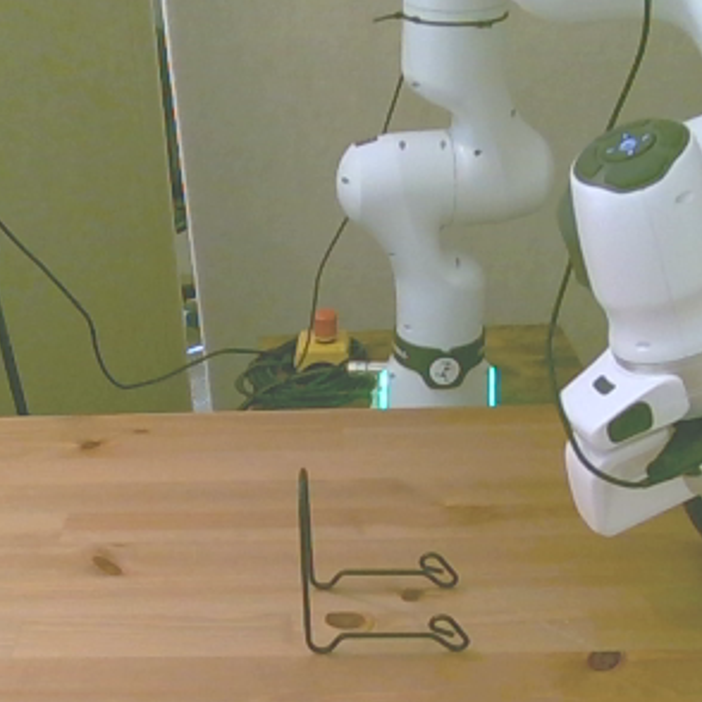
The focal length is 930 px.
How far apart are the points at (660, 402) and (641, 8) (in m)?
0.311
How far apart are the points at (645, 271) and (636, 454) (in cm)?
14.0
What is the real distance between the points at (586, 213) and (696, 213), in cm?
6.2
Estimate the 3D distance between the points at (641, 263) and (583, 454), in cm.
14.1
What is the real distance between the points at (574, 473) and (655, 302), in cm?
13.9
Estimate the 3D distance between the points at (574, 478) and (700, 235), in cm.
18.6
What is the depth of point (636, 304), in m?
0.574
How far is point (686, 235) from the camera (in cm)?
54.6
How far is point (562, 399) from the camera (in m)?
0.659
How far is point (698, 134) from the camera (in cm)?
61.3
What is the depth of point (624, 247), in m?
0.556
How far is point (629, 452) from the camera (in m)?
0.629
